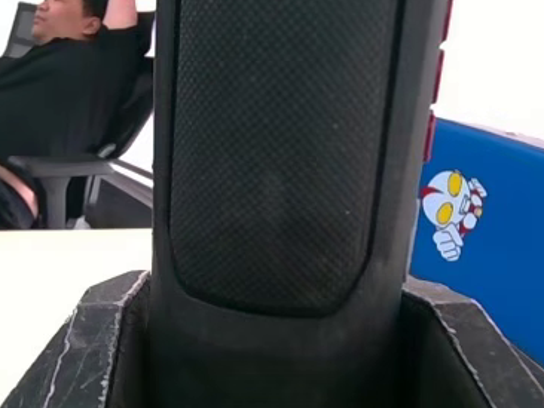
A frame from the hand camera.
dist point (476, 379) to point (428, 101)? (Unit: meters)
=> Approximately 0.030 meters
need distance point (204, 223) to point (379, 370)
(Unit: meters)
=> Approximately 0.029 meters
How far does point (476, 379) lie from the point of view of this shot? (Unit: meters)
=> Approximately 0.063 meters
What's the camera depth reading for point (488, 365)? (Unit: meters)
=> Approximately 0.065 meters
So how far is point (305, 174) from point (488, 365)? (Unit: meters)
=> Approximately 0.029 meters
How far from the camera would you say point (428, 101) is? (Unit: meters)
=> Approximately 0.067 meters
